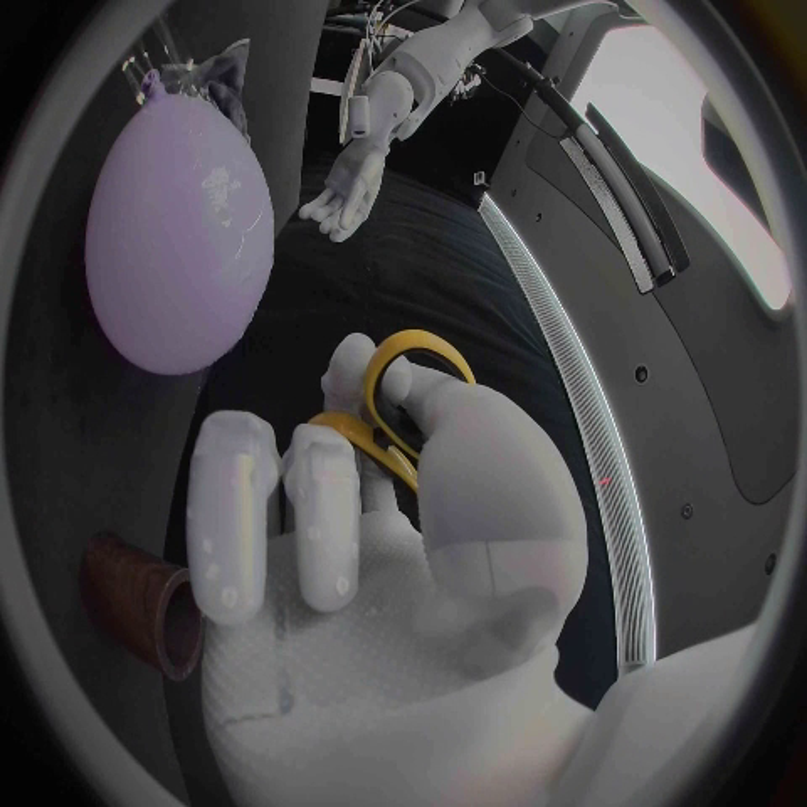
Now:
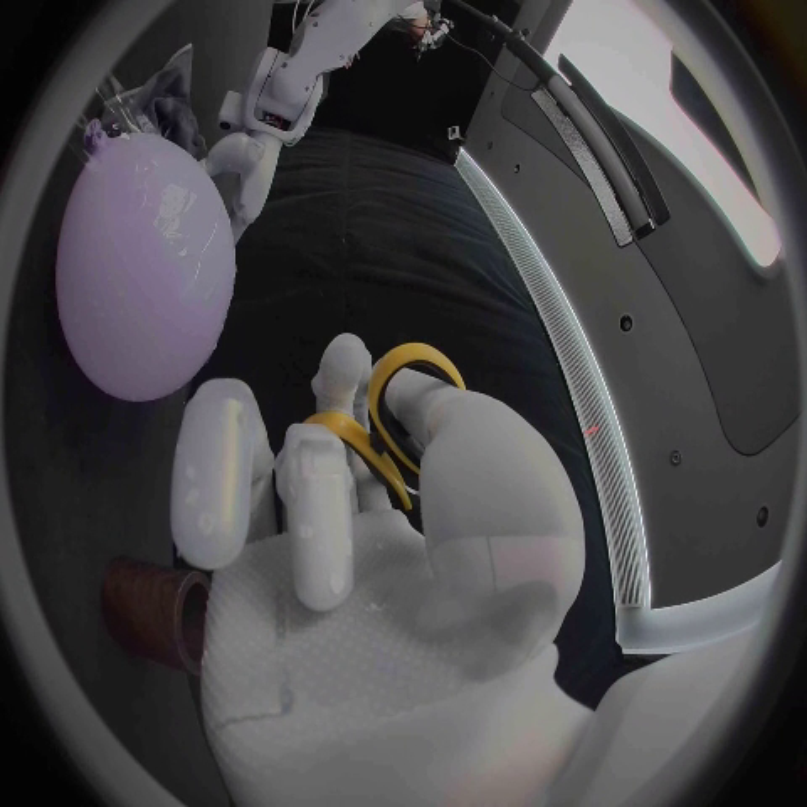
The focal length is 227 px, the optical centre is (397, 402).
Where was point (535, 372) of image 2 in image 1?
[549, 419]
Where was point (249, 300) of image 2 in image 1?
[272, 311]
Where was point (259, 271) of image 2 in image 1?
[285, 286]
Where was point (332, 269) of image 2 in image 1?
[355, 296]
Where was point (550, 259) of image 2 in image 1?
[568, 308]
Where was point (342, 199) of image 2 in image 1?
[369, 229]
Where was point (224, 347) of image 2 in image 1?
[243, 352]
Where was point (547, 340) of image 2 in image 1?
[562, 388]
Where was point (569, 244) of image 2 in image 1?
[587, 293]
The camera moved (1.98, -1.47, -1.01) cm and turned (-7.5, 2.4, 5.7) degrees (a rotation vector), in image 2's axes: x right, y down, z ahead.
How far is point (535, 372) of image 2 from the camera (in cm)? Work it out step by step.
Same point in image 1: (549, 419)
Lens distortion: too large to triangulate
Depth by eye ≈ 113.7 cm
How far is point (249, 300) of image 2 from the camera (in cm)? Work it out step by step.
Same point in image 1: (272, 311)
Lens distortion: too large to triangulate
Depth by eye ≈ 71.7 cm
